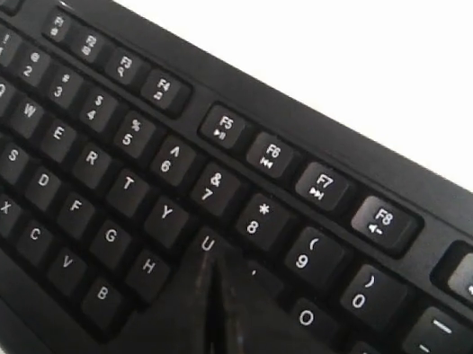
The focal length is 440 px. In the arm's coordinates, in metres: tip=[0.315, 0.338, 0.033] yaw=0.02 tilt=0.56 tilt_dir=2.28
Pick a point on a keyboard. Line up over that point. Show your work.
Keyboard: at (95, 151)
Going straight down, the gripper lands at: (239, 290)
Offset right in the image: about -0.058 m
Offset up in the image: about 0.047 m
Image right, in the arm's axes = (cos(yaw), sin(yaw)) = (cos(0.02), sin(0.02)) = (1.000, 0.020)
Image up, in the arm's axes = (-sin(yaw), cos(yaw)) = (-0.020, 1.000)
Move = offset right * image right + offset up * image up = -0.058 * (1.000, 0.020) + 0.047 * (-0.020, 1.000) = (-0.059, 0.046) m
Goal = tip + move = (0.315, 0.338) + (-0.059, 0.046) = (0.256, 0.384) m
Length of the move = sqrt((-0.059)^2 + 0.046^2) = 0.075 m
Already lined up (within 0.02 m)? 0.075 >= 0.02, so no
